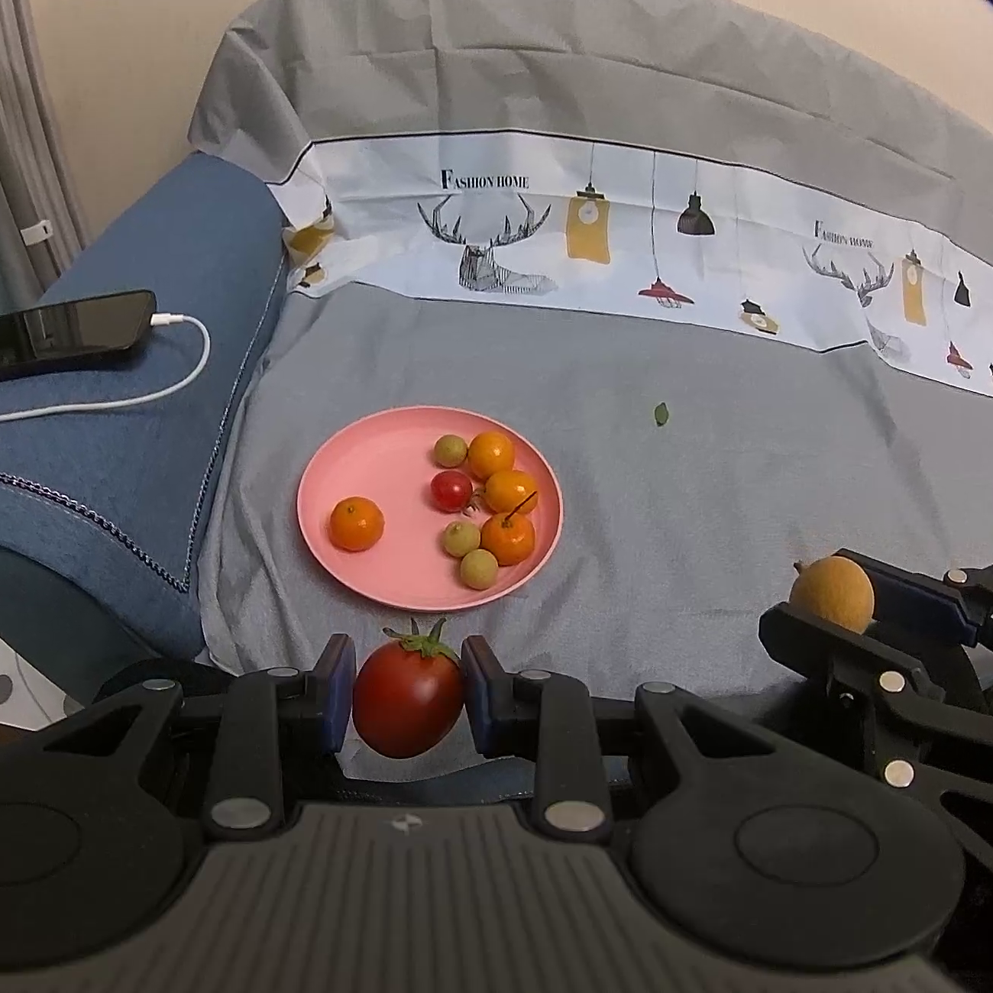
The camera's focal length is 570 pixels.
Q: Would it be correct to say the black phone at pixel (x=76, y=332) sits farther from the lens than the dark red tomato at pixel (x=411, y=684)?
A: yes
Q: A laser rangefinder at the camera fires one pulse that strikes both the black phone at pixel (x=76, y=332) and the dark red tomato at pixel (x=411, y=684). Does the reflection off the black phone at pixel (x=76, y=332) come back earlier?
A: no
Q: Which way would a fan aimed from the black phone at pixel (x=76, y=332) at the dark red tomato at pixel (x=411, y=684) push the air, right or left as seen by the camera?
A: right
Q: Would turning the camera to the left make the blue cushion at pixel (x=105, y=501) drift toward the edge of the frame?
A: no
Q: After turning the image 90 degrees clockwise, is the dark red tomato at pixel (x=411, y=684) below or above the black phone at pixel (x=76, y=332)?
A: below
